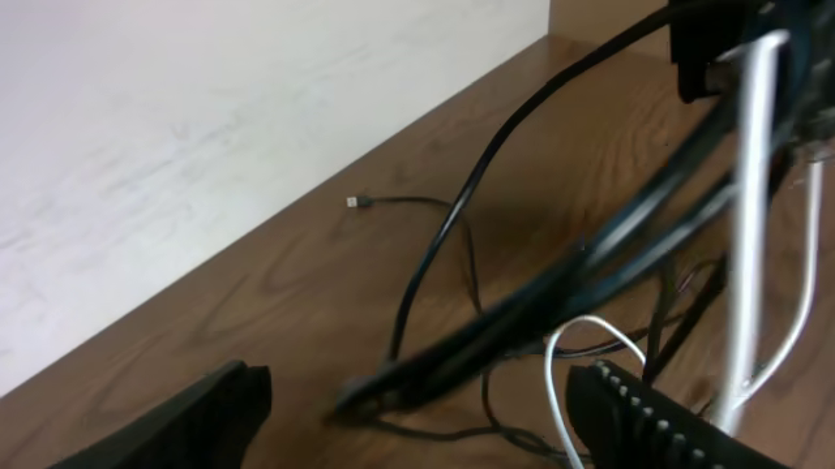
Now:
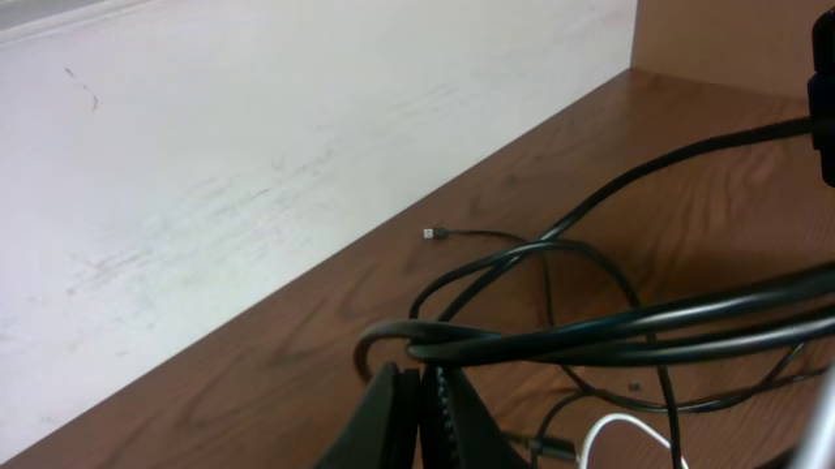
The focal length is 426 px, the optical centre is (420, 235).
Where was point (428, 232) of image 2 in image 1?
[352, 201]
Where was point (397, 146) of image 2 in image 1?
[314, 112]
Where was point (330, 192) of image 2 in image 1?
[244, 162]
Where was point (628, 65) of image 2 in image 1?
[546, 32]
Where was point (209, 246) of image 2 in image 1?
[106, 225]
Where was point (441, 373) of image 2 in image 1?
on the gripper
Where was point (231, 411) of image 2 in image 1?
[146, 399]
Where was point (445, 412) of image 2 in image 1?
on the gripper
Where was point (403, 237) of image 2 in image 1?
[327, 207]
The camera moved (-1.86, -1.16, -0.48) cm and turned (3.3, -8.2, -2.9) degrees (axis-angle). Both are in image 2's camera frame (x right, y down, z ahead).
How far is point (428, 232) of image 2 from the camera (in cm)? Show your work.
In image 1: (352, 201)
Lens distortion: small
With the camera's turn undone = (352, 201) rotated by (-3.3, 8.2, 2.9) degrees = (415, 224)
Shift in x = 415 - 428 = -13 px
Pixels from centre = 415 - 420 = -5 px
Depth = (focal length * move right - pixels from centre * move ahead) / shift = (426 * (-1.86) - (-5) * (-0.48)) / (-13) = (-792.36 - 2.4) / (-13) = -794.76 / (-13) = 61.1 cm
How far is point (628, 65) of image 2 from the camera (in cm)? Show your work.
In image 1: (546, 32)
Lens distortion: small
With the camera's turn undone = (546, 32) rotated by (-3.3, 8.2, 2.9) degrees = (622, 59)
Shift in x = 622 - 628 = -6 px, too small to triangulate
Depth: about 90.9 cm
